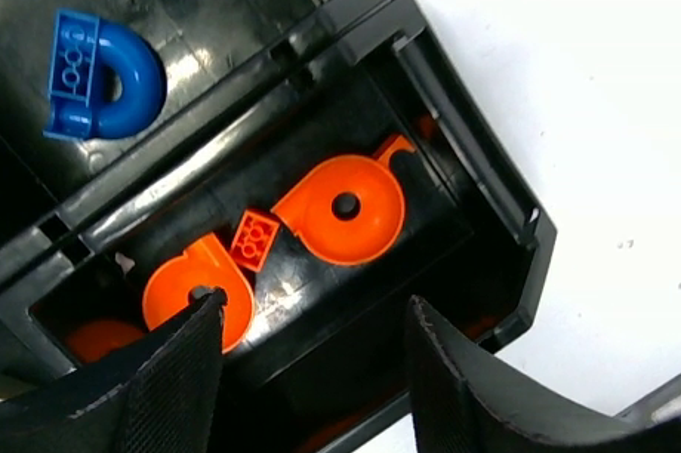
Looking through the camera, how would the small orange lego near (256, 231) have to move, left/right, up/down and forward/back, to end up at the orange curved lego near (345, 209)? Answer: right 1.5 inches, then up 0.4 inches, then forward 0.0 inches
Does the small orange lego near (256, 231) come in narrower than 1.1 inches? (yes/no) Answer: yes
